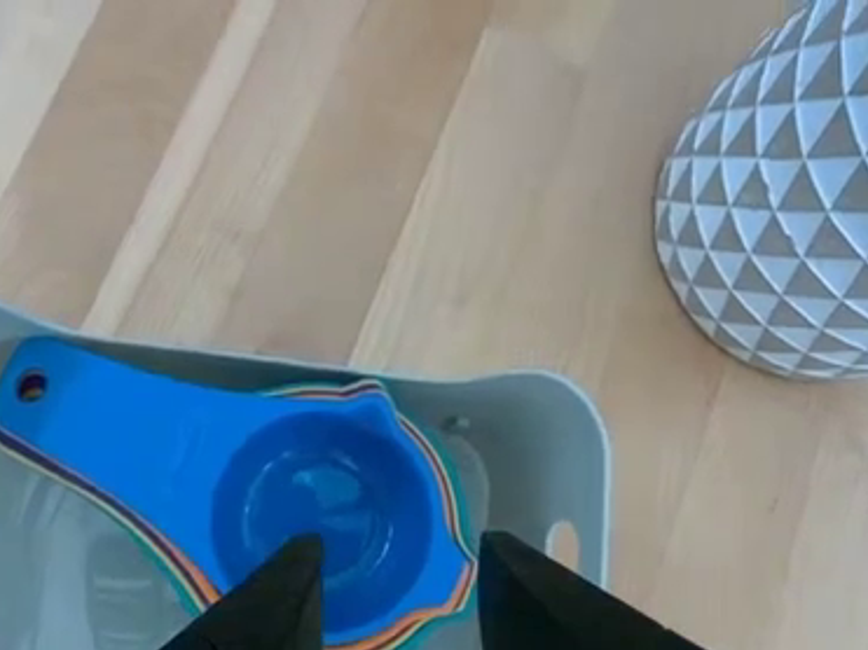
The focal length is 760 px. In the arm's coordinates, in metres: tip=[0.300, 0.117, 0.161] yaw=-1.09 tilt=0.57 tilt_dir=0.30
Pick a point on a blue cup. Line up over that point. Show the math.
Blue cup: at (321, 489)
Spot straight below the gripper: (303, 577)
Gap right in the picture: about 0.000 m
Gap up in the picture: about 0.024 m
Picture right, in the arm's axes = (cos(yaw), sin(yaw)) = (cos(-1.09), sin(-1.09)) = (0.462, -0.887)
Picture up, in the arm's axes = (-sin(yaw), cos(yaw)) = (0.887, 0.462)
Move = gap right * picture right + gap up * picture up = 0.000 * (0.462, -0.887) + 0.024 * (0.887, 0.462) = (0.021, 0.011) m
Target = tip + move = (0.300, 0.117) + (0.021, 0.011) = (0.321, 0.128) m
Distance to move = sqrt(0.021^2 + 0.011^2) = 0.024 m
Lined up already (within 0.02 m)? 0.024 >= 0.02, so no
